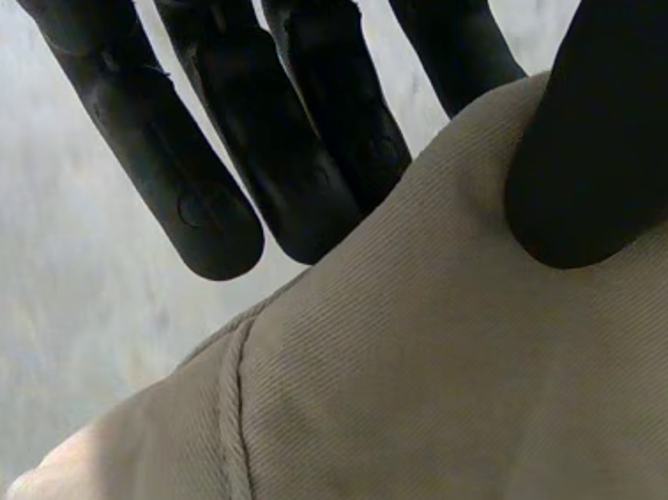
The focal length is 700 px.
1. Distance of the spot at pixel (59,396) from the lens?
22.0 inches.
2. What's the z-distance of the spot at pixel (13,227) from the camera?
23.2 inches.
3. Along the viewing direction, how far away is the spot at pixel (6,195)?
23.5 inches.
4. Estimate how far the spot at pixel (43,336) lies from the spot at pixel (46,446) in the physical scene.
3.4 inches.
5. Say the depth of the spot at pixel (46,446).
21.6 inches.
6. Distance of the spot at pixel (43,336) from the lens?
22.4 inches.
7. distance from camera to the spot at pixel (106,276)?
23.2 inches.
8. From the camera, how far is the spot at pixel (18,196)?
23.5 inches.
